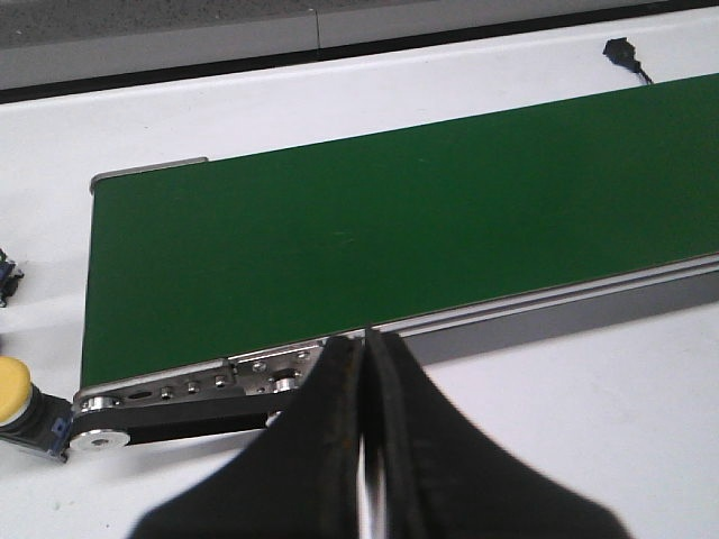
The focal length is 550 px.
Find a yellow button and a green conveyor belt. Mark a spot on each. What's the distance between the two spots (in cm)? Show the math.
Yellow button: at (14, 389), depth ≈ 28.3 cm
Green conveyor belt: at (371, 236), depth ≈ 34.4 cm
Gap in the image plane ≈ 20.0 cm
Depth gap = 34.4 − 28.3 = 6.1 cm
Straight-line distance = √(gap in the image plane² + depth gap²) = √(20.0² + 6.1²) = 20.9 cm
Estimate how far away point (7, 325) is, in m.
0.387
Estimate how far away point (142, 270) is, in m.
0.332
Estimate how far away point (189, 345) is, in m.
0.303
